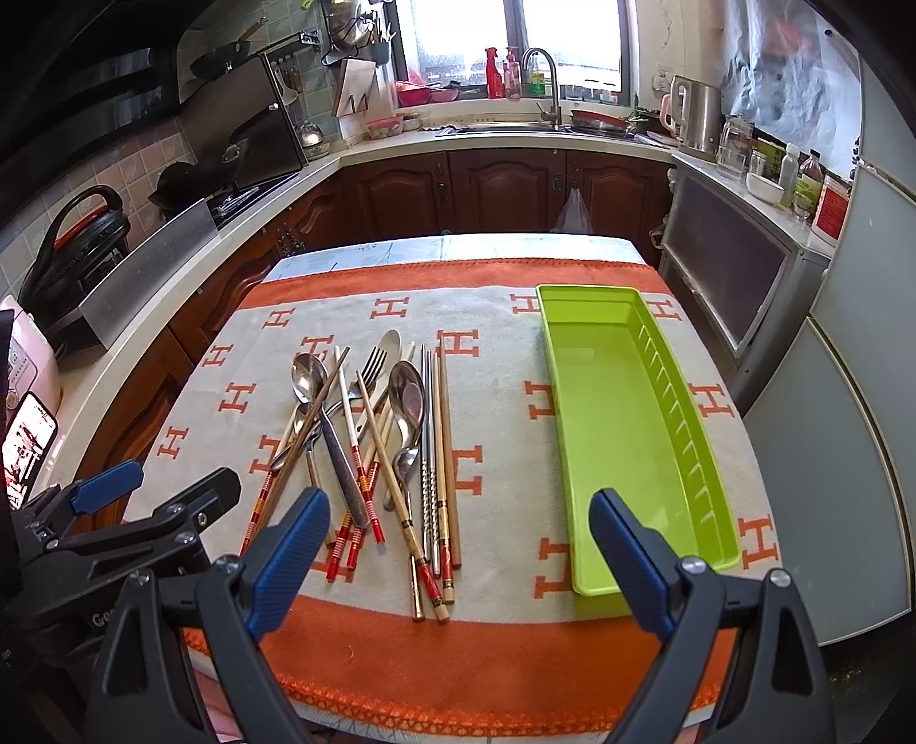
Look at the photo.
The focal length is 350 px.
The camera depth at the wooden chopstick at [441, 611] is 197 mm.
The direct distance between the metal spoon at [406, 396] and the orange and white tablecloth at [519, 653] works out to 224 mm.
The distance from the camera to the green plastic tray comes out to 285 mm.
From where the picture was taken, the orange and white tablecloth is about 178 mm away.
